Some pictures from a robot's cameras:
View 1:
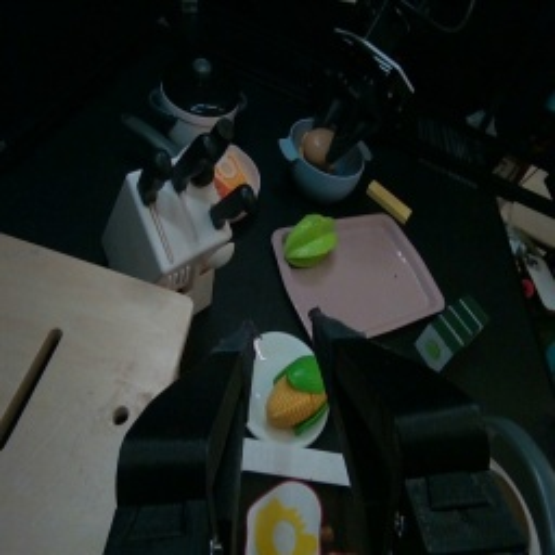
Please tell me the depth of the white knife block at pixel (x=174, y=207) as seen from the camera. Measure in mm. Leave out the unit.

283

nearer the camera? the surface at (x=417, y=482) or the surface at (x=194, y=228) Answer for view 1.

surface at (x=417, y=482)

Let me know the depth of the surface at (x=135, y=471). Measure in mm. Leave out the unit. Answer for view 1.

69

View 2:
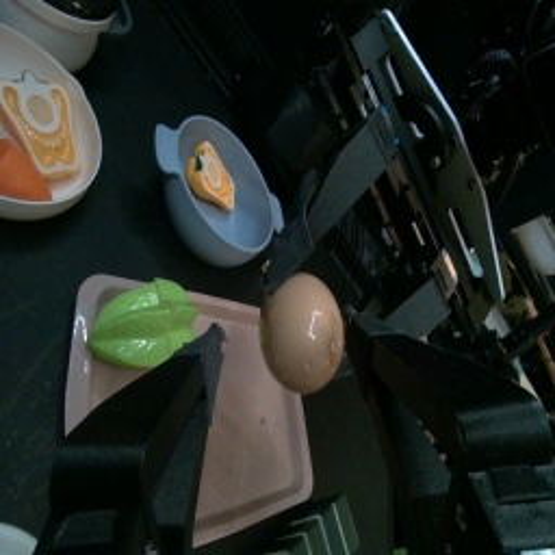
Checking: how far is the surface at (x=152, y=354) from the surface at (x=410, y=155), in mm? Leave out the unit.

195

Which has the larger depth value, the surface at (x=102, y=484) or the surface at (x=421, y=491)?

surface at (x=421, y=491)

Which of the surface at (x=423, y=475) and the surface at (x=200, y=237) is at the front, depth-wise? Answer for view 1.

surface at (x=423, y=475)

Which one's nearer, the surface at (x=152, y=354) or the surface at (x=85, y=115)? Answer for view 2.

surface at (x=152, y=354)

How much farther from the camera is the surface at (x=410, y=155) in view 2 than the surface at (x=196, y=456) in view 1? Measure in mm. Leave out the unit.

127

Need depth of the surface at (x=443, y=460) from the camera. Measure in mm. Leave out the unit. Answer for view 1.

71

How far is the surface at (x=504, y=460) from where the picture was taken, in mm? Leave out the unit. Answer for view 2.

72

